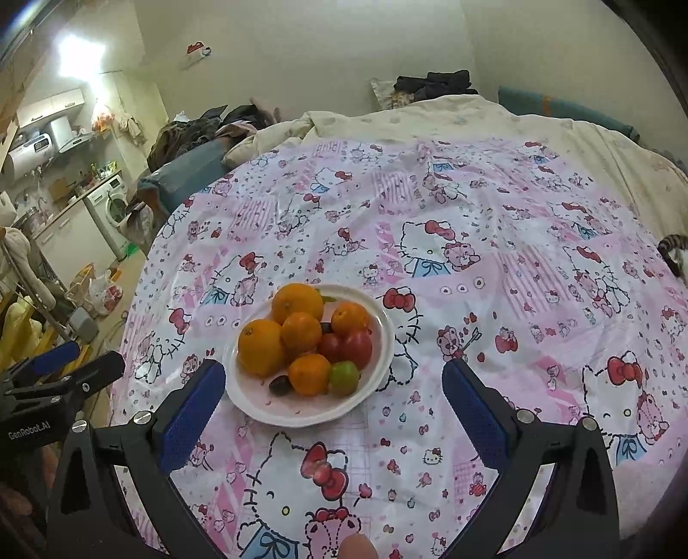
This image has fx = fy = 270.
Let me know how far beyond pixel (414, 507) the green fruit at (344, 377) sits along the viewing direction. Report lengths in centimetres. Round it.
10 centimeters

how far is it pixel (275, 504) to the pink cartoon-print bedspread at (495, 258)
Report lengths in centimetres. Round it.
37 centimeters

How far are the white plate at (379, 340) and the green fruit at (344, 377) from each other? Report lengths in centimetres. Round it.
6 centimeters

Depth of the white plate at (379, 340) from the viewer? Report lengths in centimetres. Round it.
28 centimeters

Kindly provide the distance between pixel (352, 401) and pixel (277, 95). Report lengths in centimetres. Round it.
162 centimeters

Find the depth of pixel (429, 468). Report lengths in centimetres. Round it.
17 centimeters

